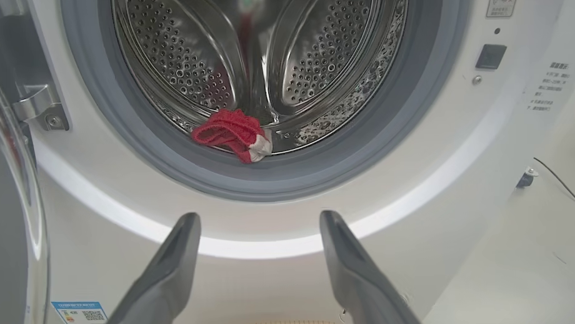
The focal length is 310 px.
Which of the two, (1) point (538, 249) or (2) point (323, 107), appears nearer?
(2) point (323, 107)

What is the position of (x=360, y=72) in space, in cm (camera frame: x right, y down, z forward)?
(7.0, -8.5, 30.8)

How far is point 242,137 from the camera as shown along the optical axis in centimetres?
33.0

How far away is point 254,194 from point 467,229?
0.252 metres

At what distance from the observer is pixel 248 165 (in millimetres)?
323

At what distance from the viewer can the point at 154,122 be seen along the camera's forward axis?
0.904 feet

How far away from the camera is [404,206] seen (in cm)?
33.4

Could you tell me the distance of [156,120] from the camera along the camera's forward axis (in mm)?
281

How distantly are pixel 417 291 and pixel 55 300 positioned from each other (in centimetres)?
47.4

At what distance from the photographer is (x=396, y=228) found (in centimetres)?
34.2

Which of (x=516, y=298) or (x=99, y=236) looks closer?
(x=99, y=236)

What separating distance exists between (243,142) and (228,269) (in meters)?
0.146

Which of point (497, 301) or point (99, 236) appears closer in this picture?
point (99, 236)

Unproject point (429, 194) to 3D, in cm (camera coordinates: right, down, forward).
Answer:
(14.6, 3.4, 32.5)

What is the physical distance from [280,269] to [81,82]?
27.4 cm

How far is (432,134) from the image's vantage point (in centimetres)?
30.2

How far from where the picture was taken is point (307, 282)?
37.1 cm

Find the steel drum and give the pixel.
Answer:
(254,39)
